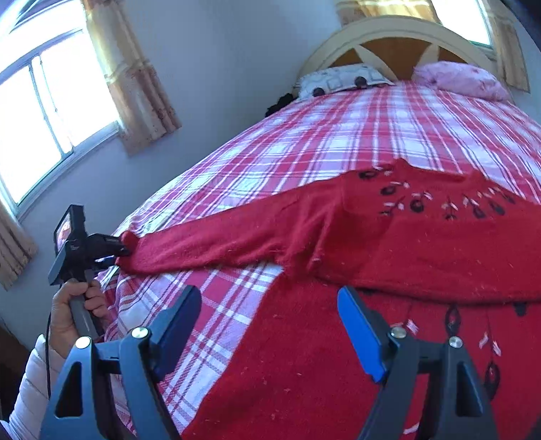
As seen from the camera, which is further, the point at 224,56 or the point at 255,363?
the point at 224,56

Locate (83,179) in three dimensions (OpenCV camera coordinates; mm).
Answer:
(-1168, -274, 980)

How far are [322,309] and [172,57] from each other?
1.91 m

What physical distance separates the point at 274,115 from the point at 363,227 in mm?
883

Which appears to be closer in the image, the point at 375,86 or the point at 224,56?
the point at 375,86

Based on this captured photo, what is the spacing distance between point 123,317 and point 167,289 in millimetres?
72

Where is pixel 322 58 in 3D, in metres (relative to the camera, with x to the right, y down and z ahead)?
(0.427, -1.332, 1.395)

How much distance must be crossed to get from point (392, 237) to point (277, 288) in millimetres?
115

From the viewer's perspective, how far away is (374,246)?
17.8 centimetres

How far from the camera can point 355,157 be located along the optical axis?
13.35 inches

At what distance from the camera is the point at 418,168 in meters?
0.26

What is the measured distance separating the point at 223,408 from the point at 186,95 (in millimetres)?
1839

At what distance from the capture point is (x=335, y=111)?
0.69m

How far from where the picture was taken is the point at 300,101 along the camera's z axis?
1131 mm

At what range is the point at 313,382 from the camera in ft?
0.35

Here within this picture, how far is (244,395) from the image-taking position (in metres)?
0.11

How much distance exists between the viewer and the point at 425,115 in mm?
463

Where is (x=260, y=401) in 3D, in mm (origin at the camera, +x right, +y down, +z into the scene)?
(-6, 115, 103)

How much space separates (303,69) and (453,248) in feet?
6.34

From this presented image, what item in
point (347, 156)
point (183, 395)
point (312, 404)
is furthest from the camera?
point (347, 156)

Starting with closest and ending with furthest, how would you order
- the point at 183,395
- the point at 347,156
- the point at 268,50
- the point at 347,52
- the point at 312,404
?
1. the point at 312,404
2. the point at 183,395
3. the point at 347,156
4. the point at 347,52
5. the point at 268,50

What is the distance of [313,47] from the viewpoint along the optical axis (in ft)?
4.50

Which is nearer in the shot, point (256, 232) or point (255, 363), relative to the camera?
point (255, 363)
